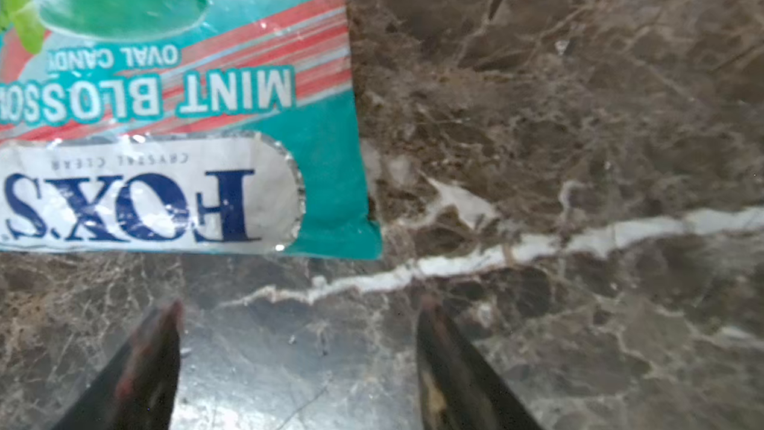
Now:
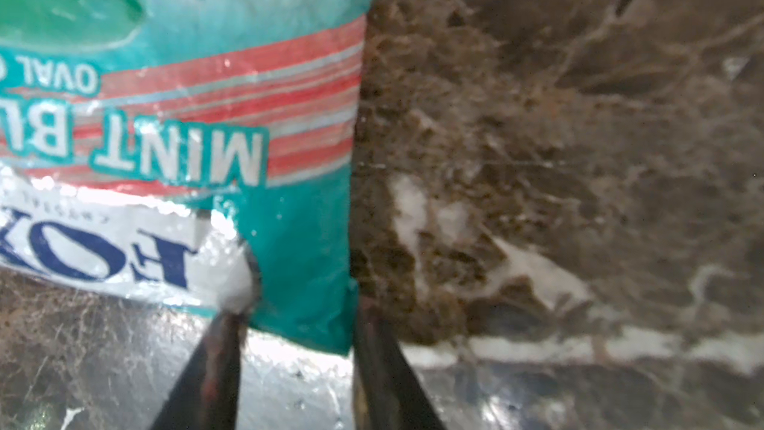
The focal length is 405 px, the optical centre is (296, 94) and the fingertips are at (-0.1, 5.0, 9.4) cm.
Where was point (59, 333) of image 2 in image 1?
[86, 309]
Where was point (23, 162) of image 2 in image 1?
[123, 128]
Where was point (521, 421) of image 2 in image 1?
[461, 324]
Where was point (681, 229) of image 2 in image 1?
[548, 157]
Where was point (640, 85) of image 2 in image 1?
[509, 62]
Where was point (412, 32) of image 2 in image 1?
[364, 38]
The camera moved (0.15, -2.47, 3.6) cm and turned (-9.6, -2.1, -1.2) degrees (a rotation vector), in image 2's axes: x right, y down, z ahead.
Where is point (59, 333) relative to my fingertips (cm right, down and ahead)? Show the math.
Match in image 1: (86, 309)
Lens distortion: small
Without the rotation = (86, 309) rotated by (9.6, 2.1, 1.2) degrees = (115, 222)
Shift in y = 222 - 333 = -111 px
Pixels from centre = 222 - 94 = 128 px
Depth = (focal length * move down - pixels from centre * move ahead) / shift = (405 * (-2.47) - 128 * 3.6) / (-111) = (-1000.35 - 460.8) / (-111) = -1461.15 / (-111) = 13.2 cm
Right of the camera: about -7.7 cm
Down from the camera: about 7.3 cm
Offset = (right, down, depth) - fingertips = (-7.7, 7.3, 13.2) - (-0.1, 5.0, 9.4) = (-7.6, 2.3, 3.8) cm
Between the fingers? no
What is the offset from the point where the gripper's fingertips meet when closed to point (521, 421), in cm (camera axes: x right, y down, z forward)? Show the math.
Match in image 1: (461, 324)
Lens distortion: small
Without the rotation = (461, 324) rotated by (9.6, 2.1, 1.2) degrees = (461, 247)
Shift in y = 247 - 421 = -174 px
Pixels from centre = 247 - 94 = 153 px
Depth = (focal length * move down - pixels from centre * move ahead) / shift = (405 * (-2.47) - 153 * 3.6) / (-174) = (-1000.35 - 550.8) / (-174) = -1551.15 / (-174) = 8.9 cm
Right of the camera: about 5.0 cm
Down from the camera: about 6.7 cm
Offset = (right, down, depth) - fingertips = (5.0, 6.7, 8.9) - (-0.1, 5.0, 9.4) = (5.1, 1.7, -0.5) cm
Between the fingers? no
